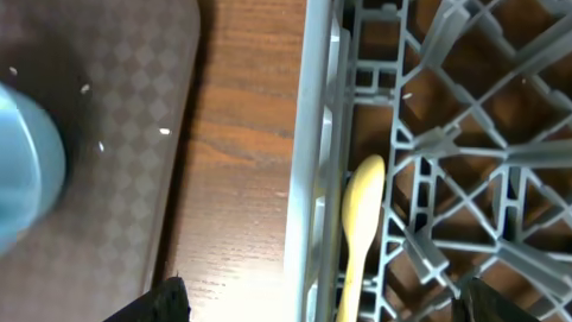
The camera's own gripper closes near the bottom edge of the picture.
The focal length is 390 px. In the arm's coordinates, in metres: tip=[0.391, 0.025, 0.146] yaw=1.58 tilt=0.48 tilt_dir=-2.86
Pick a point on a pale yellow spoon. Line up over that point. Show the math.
Pale yellow spoon: at (361, 204)
Where the gripper would land: (347, 239)
Offset right in the image ≈ 0.008 m
Offset up in the image ≈ 0.020 m
Image right, in the arm's axes = (cos(yaw), sin(yaw)) = (cos(1.58), sin(1.58)) = (-0.009, 1.000)
Image up, in the arm's axes = (-sin(yaw), cos(yaw)) = (-1.000, -0.009)
Move = offset right · image right + offset up · image up = 0.008 · (-0.009, 1.000) + 0.020 · (-1.000, -0.009) = (-0.020, 0.008) m
New position = tip + move = (0.391, 0.025) + (-0.020, 0.008) = (0.371, 0.033) m
Length of the move = √((-0.020)² + 0.008²) = 0.022 m
Already lined up (within 0.02 m)? 0.022 ≥ 0.02, so no
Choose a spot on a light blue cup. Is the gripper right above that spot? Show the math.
Light blue cup: at (2, 149)
Where the gripper would land: (347, 239)
Offset right in the image ≈ -0.245 m
Offset up in the image ≈ 0.053 m
Image right, in the arm's axes = (cos(yaw), sin(yaw)) = (cos(1.58), sin(1.58)) = (-0.009, 1.000)
Image up, in the arm's axes = (-sin(yaw), cos(yaw)) = (-1.000, -0.009)
Move = offset right · image right + offset up · image up = -0.245 · (-0.009, 1.000) + 0.053 · (-1.000, -0.009) = (-0.051, -0.245) m
New position = tip + move = (0.391, 0.025) + (-0.051, -0.245) = (0.340, -0.220) m
Length of the move = √((-0.051)² + (-0.245)²) = 0.250 m
Lined up (within 0.02 m)? 0.250 ≥ 0.02, so no
